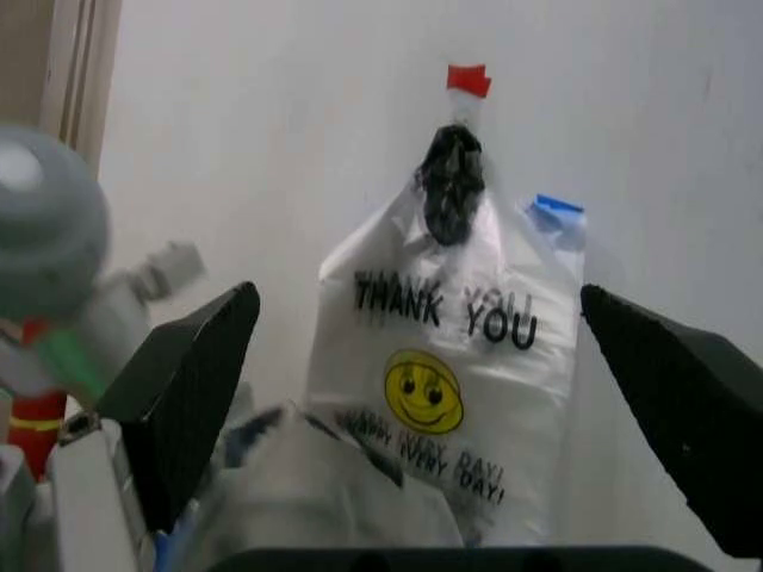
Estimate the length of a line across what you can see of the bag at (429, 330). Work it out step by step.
Actual size: about 28.4 cm
Edges: (318, 317), (575, 348)
Size in pixels = sqrt((575 - 318)^2 + (348 - 317)^2) = 259 px
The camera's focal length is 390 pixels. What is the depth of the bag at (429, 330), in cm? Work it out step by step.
Distance from the camera = focal length * actual size / size in pixels = 390 * 28.4 / 259 = 42.8 cm
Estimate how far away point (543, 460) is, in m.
0.390
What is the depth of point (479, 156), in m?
0.485
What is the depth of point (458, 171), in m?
0.478
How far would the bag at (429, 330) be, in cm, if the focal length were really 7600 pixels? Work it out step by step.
Distance from the camera = focal length * actual size / size in pixels = 7600 * 28.4 / 259 = 833.4 cm
